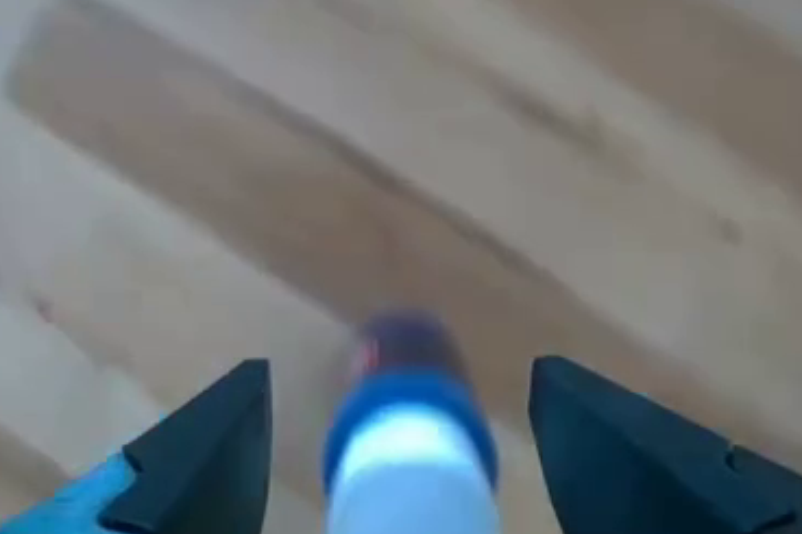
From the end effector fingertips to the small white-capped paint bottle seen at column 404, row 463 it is 0.5 inches.
